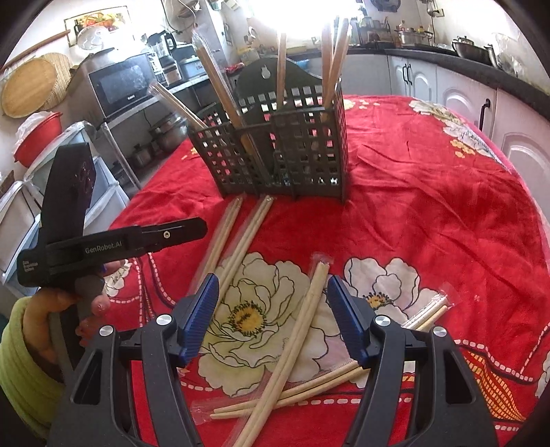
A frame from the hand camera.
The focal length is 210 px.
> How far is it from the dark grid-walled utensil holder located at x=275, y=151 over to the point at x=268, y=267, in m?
0.117m
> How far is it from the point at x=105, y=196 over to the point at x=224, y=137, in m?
0.799m
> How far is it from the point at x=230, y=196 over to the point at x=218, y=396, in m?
0.240m
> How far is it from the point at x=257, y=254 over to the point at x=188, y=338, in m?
0.133m
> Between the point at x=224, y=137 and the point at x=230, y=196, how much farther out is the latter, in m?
0.070m
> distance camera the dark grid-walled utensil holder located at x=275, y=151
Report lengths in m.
0.210m
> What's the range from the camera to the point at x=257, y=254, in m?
0.199m
